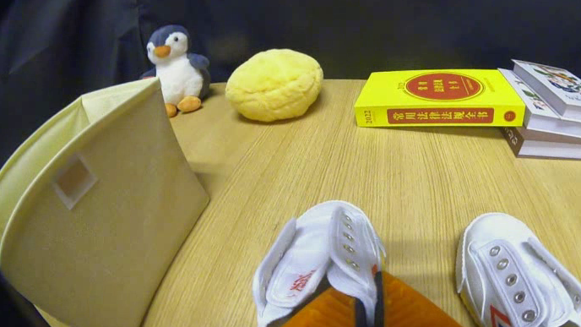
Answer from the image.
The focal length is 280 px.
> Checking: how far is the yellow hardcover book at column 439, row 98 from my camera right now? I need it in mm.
~359mm
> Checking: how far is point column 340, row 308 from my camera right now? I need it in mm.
~106mm
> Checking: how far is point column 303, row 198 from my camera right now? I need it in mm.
~312mm
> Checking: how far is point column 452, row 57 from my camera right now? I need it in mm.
~544mm
